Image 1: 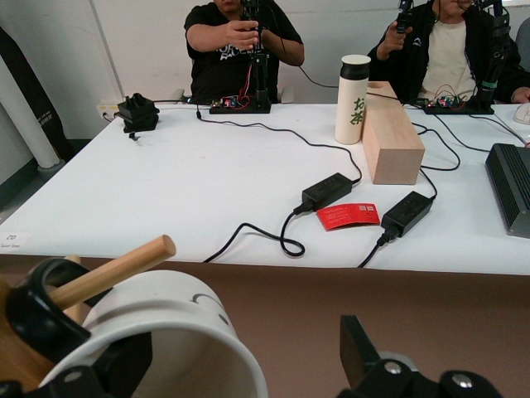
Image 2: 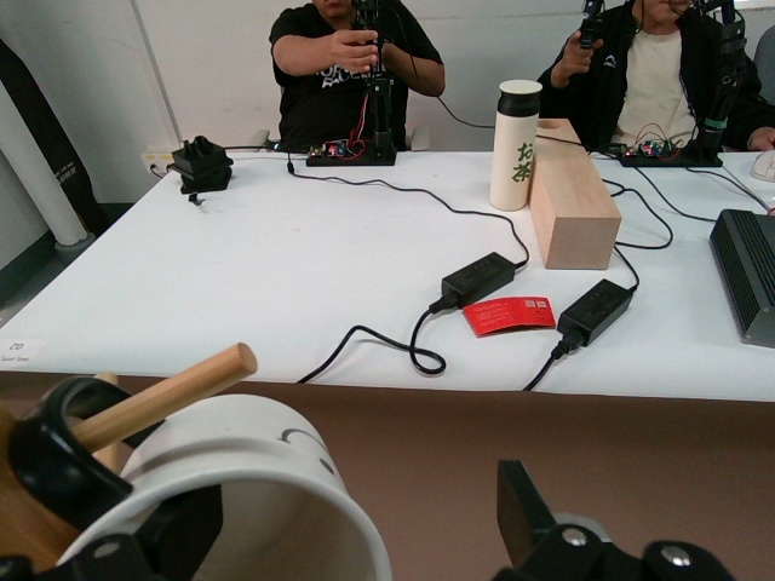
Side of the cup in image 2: right.
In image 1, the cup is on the right.
